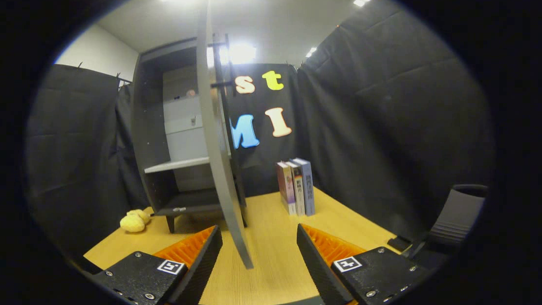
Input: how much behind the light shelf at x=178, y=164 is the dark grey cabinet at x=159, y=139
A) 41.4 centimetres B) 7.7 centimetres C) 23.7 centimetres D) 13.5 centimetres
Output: D) 13.5 centimetres
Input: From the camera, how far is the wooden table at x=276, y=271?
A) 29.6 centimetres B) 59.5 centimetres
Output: A) 29.6 centimetres
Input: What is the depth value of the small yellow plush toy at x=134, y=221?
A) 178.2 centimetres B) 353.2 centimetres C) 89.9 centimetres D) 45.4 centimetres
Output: D) 45.4 centimetres
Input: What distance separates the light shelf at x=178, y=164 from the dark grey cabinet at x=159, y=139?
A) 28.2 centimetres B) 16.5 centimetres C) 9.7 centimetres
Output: A) 28.2 centimetres
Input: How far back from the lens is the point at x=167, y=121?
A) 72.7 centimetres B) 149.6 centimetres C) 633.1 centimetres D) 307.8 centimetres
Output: A) 72.7 centimetres
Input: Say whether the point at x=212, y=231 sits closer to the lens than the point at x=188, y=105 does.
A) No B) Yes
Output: B) Yes
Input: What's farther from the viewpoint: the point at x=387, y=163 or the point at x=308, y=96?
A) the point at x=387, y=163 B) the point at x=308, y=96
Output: B) the point at x=308, y=96
